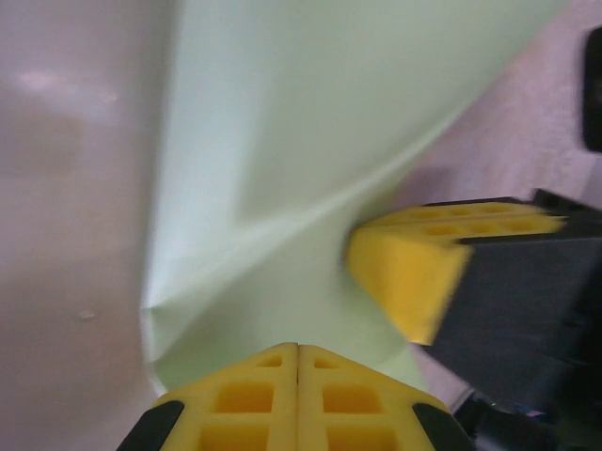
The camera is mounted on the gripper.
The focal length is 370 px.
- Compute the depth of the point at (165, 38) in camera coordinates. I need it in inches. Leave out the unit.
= 2.7
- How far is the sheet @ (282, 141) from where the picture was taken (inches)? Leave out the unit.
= 3.8
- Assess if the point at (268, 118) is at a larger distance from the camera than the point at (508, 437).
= No.
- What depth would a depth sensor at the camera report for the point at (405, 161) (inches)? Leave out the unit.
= 5.6
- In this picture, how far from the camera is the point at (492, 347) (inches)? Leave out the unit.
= 4.2
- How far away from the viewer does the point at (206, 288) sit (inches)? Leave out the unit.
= 3.7
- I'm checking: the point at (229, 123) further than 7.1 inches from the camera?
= No.
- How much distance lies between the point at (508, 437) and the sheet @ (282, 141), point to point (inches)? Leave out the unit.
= 16.4
